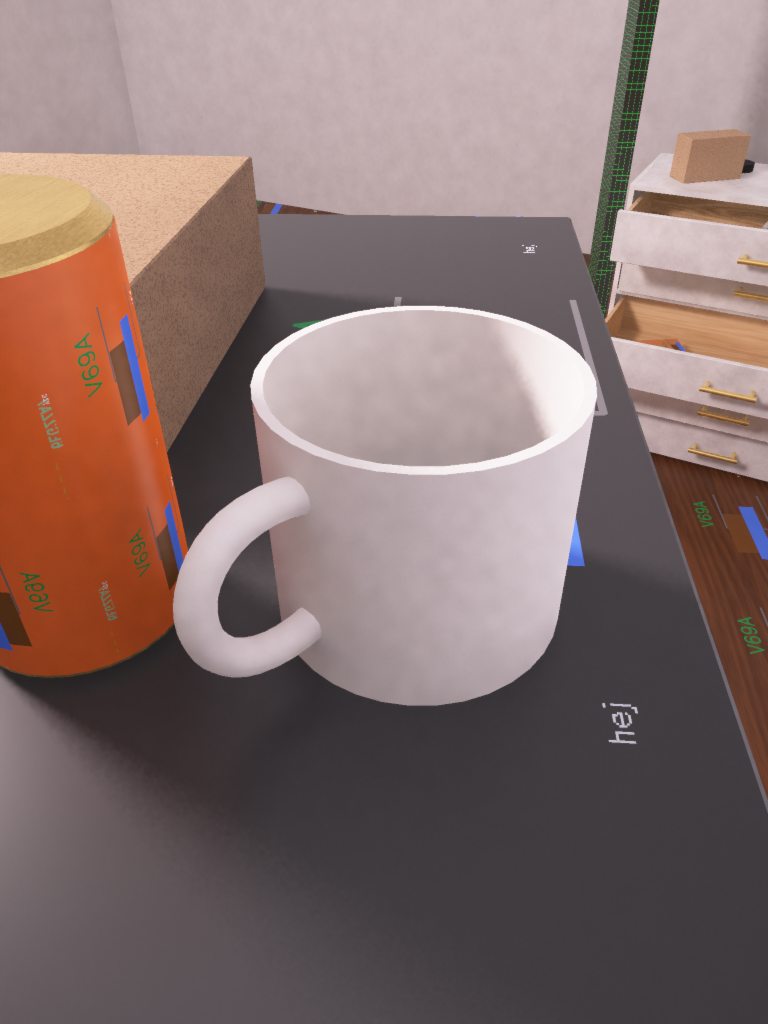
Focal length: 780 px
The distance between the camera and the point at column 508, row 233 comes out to 515 millimeters.
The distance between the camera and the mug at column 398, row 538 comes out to 179 millimeters.
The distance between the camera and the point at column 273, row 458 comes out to 189 millimeters.
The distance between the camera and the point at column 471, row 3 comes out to 2598 millimeters.
